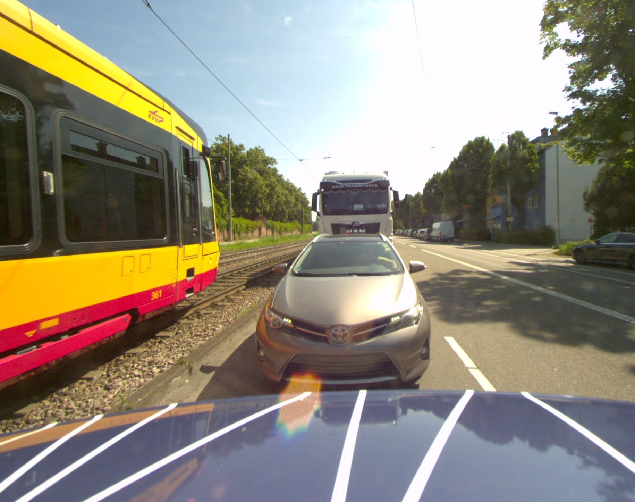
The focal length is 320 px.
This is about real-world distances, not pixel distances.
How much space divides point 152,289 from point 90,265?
3.52 feet

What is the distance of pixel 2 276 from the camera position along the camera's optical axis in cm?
276

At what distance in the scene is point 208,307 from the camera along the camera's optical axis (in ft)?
23.2

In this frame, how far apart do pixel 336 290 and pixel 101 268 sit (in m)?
2.40

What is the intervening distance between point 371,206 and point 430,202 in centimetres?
5309

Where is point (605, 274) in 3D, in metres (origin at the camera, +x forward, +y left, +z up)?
(10.01, -10.41, -0.87)

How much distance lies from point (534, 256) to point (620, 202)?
6468mm

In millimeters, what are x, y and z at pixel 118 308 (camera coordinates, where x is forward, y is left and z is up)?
(3870, 2115, -610)

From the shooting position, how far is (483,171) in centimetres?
3553

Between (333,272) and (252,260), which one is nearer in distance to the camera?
(333,272)

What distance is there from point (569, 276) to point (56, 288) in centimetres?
1247

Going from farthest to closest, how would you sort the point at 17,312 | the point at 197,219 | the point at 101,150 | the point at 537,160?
the point at 537,160
the point at 197,219
the point at 101,150
the point at 17,312

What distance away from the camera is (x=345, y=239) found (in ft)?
33.0

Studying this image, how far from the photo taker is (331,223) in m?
10.1

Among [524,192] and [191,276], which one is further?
[524,192]

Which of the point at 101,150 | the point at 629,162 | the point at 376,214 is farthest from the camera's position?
the point at 629,162

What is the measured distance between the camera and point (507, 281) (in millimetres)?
8634

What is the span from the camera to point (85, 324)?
3506 mm

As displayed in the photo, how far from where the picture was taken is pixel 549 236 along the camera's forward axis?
27187 mm

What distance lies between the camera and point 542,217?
2837 cm

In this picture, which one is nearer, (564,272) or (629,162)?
(564,272)

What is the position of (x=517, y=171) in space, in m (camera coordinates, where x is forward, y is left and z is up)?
(26.41, -18.65, 7.35)

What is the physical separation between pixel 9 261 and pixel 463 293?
297 inches
